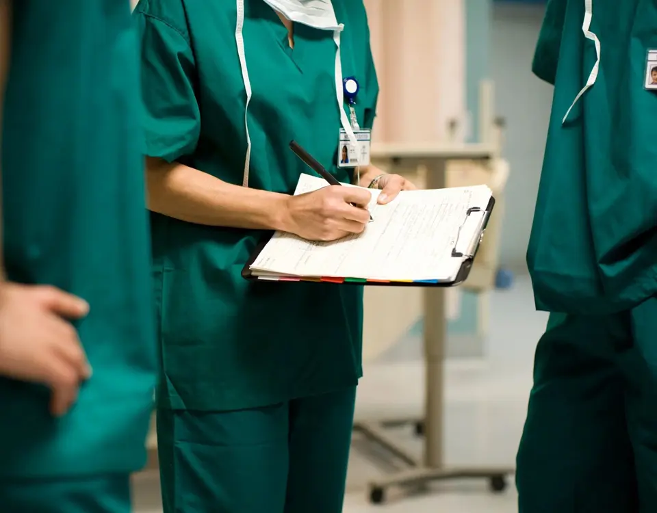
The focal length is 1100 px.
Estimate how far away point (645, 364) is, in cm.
128.1
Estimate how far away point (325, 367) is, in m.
1.420
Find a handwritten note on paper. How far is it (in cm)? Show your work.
Position in the image: (382, 240)
Endpoints: (251, 267), (487, 203)
Apparent size = sqrt((487 - 251)^2 + (267 - 203)^2) = 245 px
Real size ≈ 29.4 cm
Depth = focal length * real size / apparent size = 1100 * 29.4 / 245 = 132.0 cm
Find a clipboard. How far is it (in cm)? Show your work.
Position in the image: (457, 252)
Endpoints: (241, 276), (480, 243)
Apparent size = sqrt((480 - 241)^2 + (276 - 243)^2) = 241 px
Real size ≈ 27.6 cm
Depth = focal length * real size / apparent size = 1100 * 27.6 / 241 = 126.0 cm
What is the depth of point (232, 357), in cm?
137.1
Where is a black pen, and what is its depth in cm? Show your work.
Position in the image: (315, 165)
Endpoints: (289, 141), (373, 219)
Apparent size = sqrt((373 - 289)^2 + (219 - 141)^2) = 115 px
Real size ≈ 14.0 cm
Depth = focal length * real size / apparent size = 1100 * 14.0 / 115 = 133.9 cm
